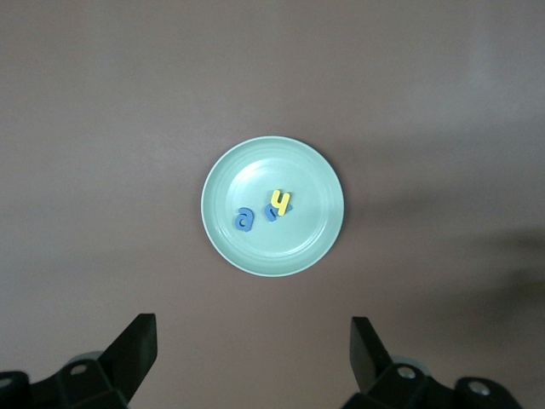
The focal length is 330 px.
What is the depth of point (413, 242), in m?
0.486
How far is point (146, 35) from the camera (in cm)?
45.3
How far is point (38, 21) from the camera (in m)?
0.457
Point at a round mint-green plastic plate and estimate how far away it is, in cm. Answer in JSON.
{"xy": [281, 247], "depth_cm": 48.9}
